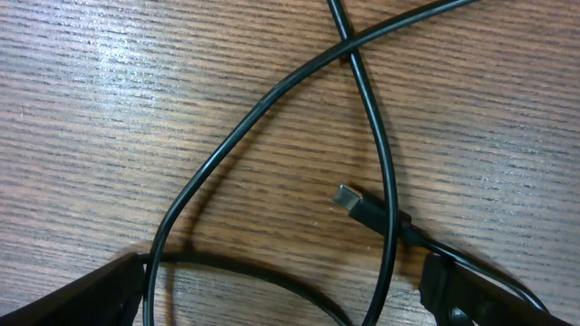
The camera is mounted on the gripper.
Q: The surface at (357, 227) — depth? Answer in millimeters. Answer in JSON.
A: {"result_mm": 96}
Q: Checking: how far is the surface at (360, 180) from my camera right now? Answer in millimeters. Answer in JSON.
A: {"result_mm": 93}
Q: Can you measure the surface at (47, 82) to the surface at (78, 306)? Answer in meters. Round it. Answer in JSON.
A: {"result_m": 0.07}
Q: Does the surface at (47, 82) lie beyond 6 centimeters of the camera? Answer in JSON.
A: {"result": true}
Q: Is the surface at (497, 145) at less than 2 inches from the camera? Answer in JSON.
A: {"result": false}
